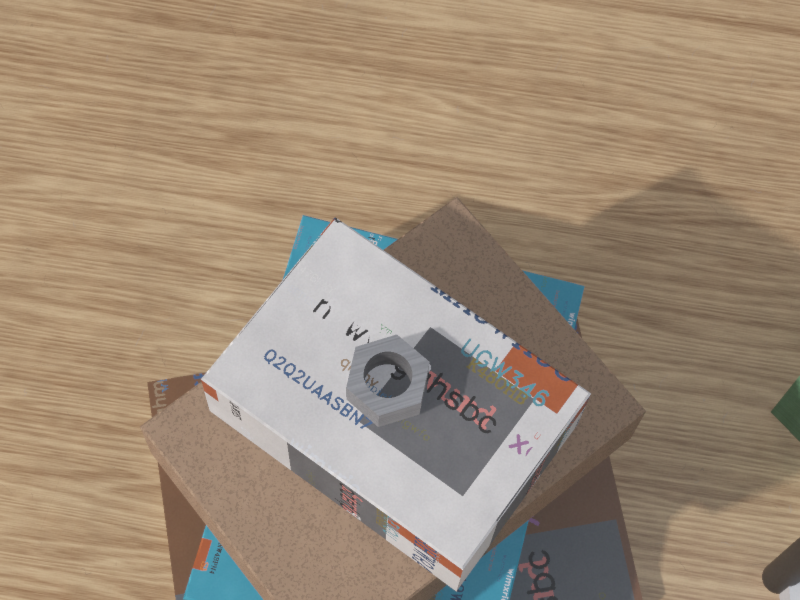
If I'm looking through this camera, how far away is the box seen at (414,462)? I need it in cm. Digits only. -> 55.5
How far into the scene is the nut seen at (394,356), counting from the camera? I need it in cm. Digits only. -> 55.8
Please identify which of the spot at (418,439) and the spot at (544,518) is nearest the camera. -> spot at (418,439)
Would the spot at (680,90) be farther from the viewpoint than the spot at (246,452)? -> yes
